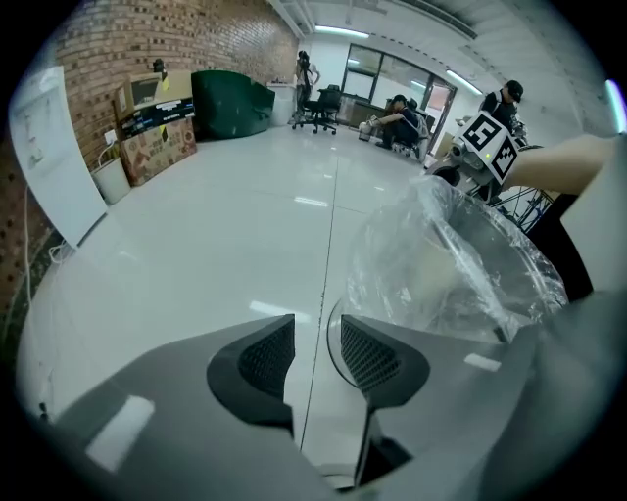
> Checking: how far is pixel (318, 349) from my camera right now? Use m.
About 0.271 m
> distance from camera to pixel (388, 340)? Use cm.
About 6.6 cm
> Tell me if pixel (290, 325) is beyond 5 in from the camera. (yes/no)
No
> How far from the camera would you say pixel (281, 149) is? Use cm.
About 108.4 cm
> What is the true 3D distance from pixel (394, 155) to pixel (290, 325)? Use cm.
About 251.0 cm
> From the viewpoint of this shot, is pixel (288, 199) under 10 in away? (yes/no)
No
